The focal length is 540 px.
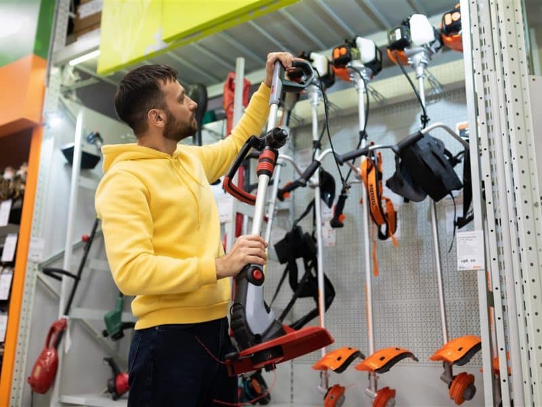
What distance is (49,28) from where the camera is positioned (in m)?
3.74

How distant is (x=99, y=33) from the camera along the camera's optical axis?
3.60 metres

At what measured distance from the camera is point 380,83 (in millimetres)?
3418

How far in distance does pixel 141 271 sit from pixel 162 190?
30 centimetres

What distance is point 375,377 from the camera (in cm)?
258

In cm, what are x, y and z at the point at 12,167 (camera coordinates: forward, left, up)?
(421, 202, 28)

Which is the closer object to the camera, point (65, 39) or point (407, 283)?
point (407, 283)

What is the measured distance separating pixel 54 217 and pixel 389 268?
221 cm

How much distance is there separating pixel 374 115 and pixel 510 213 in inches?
67.0

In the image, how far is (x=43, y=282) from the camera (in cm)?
345

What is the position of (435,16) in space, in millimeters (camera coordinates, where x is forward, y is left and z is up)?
(3260, -993, 1128)

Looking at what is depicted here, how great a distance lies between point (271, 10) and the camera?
264 cm

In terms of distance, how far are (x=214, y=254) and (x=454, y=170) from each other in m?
1.76

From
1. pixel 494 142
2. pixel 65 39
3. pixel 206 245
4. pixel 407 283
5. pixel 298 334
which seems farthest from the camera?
pixel 65 39

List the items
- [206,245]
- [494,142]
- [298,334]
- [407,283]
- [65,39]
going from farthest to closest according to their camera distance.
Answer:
[65,39], [407,283], [494,142], [206,245], [298,334]

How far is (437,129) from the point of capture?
3.13m

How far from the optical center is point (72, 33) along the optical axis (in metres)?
3.93

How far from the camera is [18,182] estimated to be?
3.74 metres

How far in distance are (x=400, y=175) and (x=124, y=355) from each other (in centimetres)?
240

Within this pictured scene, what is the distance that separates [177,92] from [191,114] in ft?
0.28

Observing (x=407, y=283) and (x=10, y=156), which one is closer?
(x=407, y=283)

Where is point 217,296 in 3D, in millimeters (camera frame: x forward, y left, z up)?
(1581, 156, -271)

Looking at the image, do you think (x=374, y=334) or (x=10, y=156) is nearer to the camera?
(x=374, y=334)
